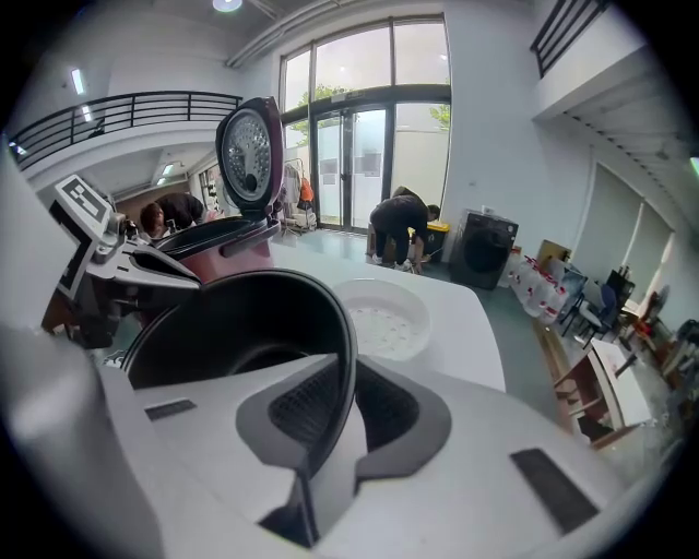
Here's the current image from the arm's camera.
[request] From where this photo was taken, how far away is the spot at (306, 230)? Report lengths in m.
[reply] 3.438
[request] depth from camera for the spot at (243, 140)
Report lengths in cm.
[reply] 28.5
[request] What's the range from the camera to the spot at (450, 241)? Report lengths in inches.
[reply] 83.5
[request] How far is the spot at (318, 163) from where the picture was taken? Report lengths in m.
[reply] 2.946
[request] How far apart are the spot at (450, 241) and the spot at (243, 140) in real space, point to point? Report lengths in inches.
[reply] 98.5
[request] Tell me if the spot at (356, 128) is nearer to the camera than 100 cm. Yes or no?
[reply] no
